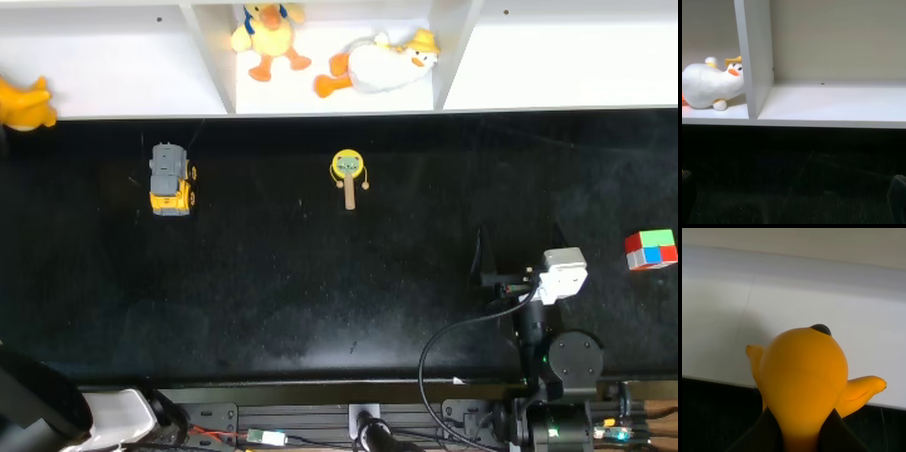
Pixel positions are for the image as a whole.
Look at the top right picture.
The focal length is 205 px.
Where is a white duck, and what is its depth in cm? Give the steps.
Location: (712, 84)
Endpoints: (697, 63), (699, 108)
Span in the image = sqrt((699 - 697)^2 + (108 - 63)^2) = 45 px
Actual span ≈ 7.7 cm
Depth = focal length * actual span / span in the image = 205 * 7.7 / 45 = 35.1 cm
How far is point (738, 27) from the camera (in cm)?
26.0
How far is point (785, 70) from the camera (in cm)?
47.7
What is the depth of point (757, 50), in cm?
31.5
